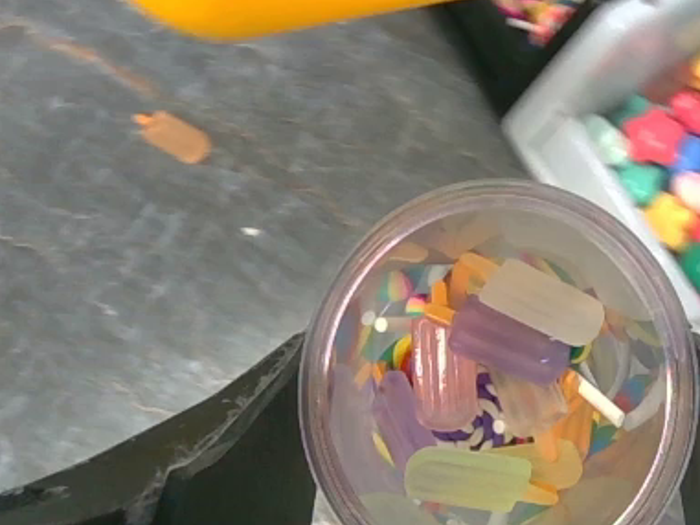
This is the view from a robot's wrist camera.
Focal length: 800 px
How much more distant than the spot at 454,384 is the spot at 208,353? About 0.217 metres.
What distance separates the spot at 13,435 from the camera? About 0.342 metres.
Which is at less depth: the spot at 612,270 or the spot at 596,134? The spot at 612,270.
How far is the spot at 13,435 away from the spot at 612,270? About 0.287 metres.
what depth is the spot at 373,489 at About 0.117 metres.
If you stretched a string from the spot at 588,423 straight to the spot at 373,489, how long would it be? About 0.033 metres.
